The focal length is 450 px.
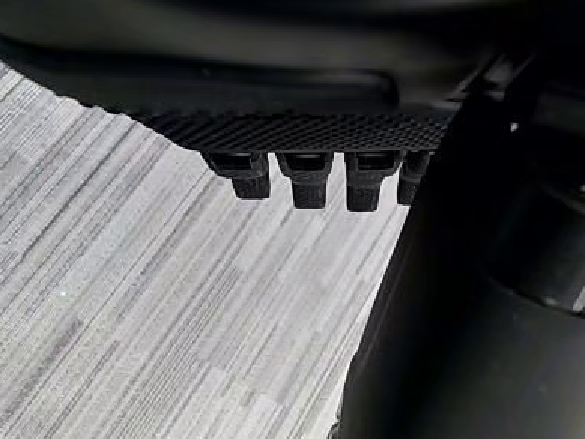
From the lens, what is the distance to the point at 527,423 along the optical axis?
6.7 centimetres

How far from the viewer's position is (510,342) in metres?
0.06

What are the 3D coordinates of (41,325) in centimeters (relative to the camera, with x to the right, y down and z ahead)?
(-31.9, 13.7, 62.4)

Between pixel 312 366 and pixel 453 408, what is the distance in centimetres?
99.9

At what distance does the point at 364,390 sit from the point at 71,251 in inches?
24.58

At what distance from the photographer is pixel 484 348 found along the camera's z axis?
2.51 inches

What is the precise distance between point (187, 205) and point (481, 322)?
2.270ft

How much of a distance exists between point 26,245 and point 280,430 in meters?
0.64

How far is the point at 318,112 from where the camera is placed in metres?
0.07

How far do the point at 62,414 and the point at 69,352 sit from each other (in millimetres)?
88

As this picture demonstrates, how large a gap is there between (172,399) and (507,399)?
78.8 centimetres

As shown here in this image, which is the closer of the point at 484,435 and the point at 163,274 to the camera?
the point at 484,435

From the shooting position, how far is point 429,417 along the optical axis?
0.07 meters

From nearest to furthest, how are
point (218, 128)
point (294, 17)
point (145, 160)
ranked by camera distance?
1. point (294, 17)
2. point (218, 128)
3. point (145, 160)

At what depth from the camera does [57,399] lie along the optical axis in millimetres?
651

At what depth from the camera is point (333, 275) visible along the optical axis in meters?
1.01

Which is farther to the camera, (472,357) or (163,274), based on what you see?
(163,274)

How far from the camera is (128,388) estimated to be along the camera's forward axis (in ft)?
2.35

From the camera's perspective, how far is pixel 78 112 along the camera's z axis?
24.22 inches

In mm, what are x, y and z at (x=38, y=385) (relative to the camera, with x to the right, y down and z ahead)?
(-328, 218, 632)

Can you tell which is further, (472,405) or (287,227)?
(287,227)

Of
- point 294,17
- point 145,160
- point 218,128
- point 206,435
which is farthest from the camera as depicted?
point 206,435

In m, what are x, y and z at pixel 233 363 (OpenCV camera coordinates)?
(-0.105, 0.264, 0.850)
